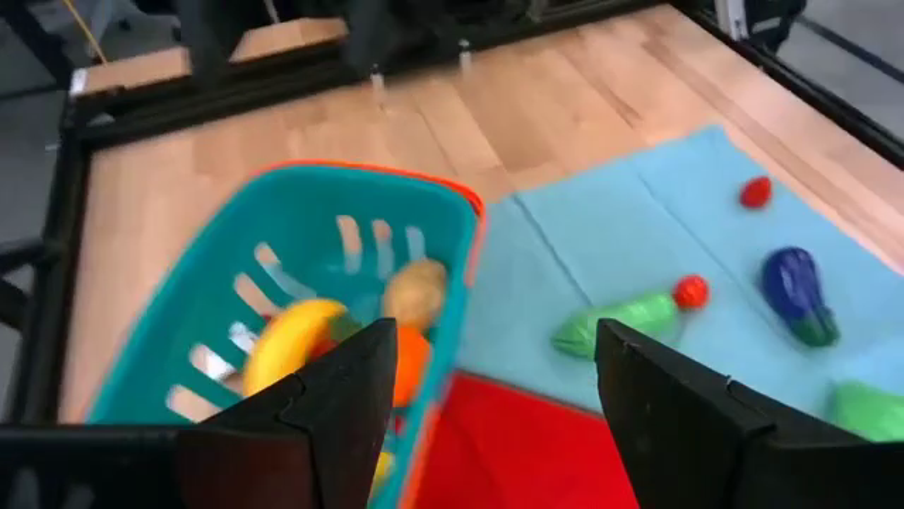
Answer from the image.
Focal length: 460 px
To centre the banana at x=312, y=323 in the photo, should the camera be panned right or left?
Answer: Left
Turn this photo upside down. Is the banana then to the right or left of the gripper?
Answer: Right
